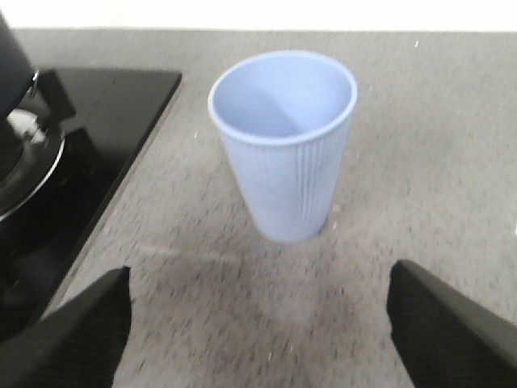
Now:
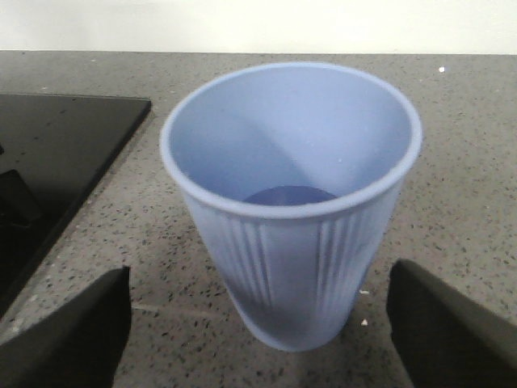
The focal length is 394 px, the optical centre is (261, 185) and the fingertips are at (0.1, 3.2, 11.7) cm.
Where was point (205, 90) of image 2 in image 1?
[233, 71]
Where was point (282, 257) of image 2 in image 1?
[277, 170]
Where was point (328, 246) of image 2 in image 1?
[302, 163]
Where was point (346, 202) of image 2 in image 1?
[310, 136]
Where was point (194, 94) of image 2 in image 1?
[226, 73]
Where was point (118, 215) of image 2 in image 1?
[163, 161]
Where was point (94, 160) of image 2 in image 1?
[143, 120]
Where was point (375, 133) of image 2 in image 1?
[332, 97]
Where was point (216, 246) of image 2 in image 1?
[240, 166]
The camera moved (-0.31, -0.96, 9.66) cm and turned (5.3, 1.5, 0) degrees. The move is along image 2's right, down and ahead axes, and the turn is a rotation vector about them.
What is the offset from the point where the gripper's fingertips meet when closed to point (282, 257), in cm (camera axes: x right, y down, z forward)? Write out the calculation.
Match in image 1: (277, 170)
Lens distortion: small
With the camera's turn undone = (277, 170) rotated by (-5.3, -1.5, 0) degrees = (267, 206)
Disparity in y = 206 - 257 = -51 px
Pixels from centre = 206 - 185 = 21 px
Depth = (focal length * move down - pixels from centre * move ahead) / disparity = (394 * (-0.96) - 21 * 9.66) / (-51) = (-378.24 - 202.86) / (-51) = -581.1 / (-51) = 11.4 cm
Right of the camera = (x - centre x) * depth / focal length = (282 - 261) * 11.4 / 394 = 0.6 cm
Down from the camera = (y - centre y) * depth / focal length = (257 - 185) * 11.4 / 394 = 2.1 cm
From the fingertips = (right, down, depth) - fingertips = (0.6, 2.1, 11.4) - (0.1, 3.2, 11.7) = (0.5, -1.1, -0.3) cm
Would closing now pinch that exact spot? maybe
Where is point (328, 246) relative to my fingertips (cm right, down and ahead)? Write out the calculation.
Match in image 1: (302, 163)
Lens distortion: small
With the camera's turn undone = (302, 163) rotated by (-5.3, -1.5, 0) degrees = (292, 199)
Disparity in y = 199 - 246 = -47 px
Pixels from centre = 199 - 185 = 14 px
Depth = (focal length * move down - pixels from centre * move ahead) / disparity = (394 * (-0.96) - 14 * 9.66) / (-47) = (-378.24 - 135.24) / (-47) = -513.48 / (-47) = 10.9 cm
Right of the camera = (x - centre x) * depth / focal length = (328 - 261) * 10.9 / 394 = 1.9 cm
Down from the camera = (y - centre y) * depth / focal length = (246 - 185) * 10.9 / 394 = 1.7 cm
From the fingertips = (right, down, depth) - fingertips = (1.9, 1.7, 10.9) - (0.1, 3.2, 11.7) = (1.8, -1.5, -0.8) cm
Would closing now pinch that exact spot? maybe
